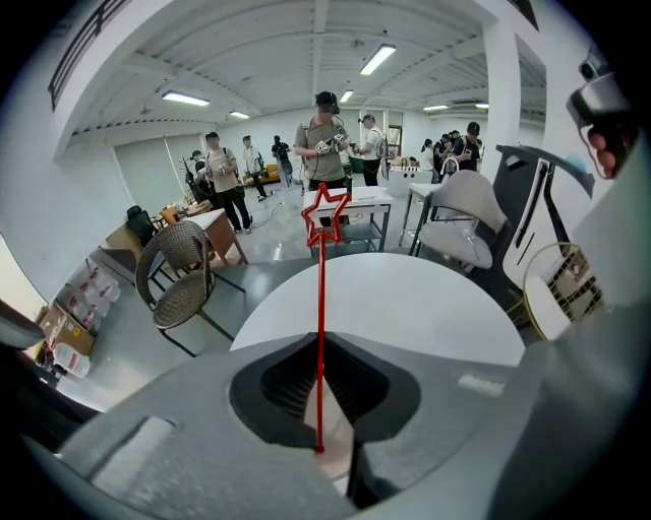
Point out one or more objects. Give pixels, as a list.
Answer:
- cup (333, 455)
- stick (321, 305)

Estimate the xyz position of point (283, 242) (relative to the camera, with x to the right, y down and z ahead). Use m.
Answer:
(-0.584, -0.226, 2.215)

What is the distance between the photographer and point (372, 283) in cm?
30.1

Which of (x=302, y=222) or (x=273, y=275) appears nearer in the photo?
(x=273, y=275)

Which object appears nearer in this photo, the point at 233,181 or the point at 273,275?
the point at 273,275

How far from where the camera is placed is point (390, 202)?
1.11 meters

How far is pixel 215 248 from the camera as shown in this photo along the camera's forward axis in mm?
1265

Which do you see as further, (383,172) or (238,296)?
(383,172)

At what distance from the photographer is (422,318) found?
22.7 centimetres

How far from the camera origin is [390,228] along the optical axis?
2264 mm

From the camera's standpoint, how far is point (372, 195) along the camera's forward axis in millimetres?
1165

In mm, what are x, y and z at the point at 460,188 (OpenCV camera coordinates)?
(884, -447, 744)

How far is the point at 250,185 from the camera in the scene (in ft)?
17.50

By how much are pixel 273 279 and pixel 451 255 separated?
124.8 cm

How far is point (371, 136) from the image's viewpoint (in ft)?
7.16

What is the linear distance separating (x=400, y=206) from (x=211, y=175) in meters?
3.43

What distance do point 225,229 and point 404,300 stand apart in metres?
1.71

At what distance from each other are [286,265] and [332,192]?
0.78 metres
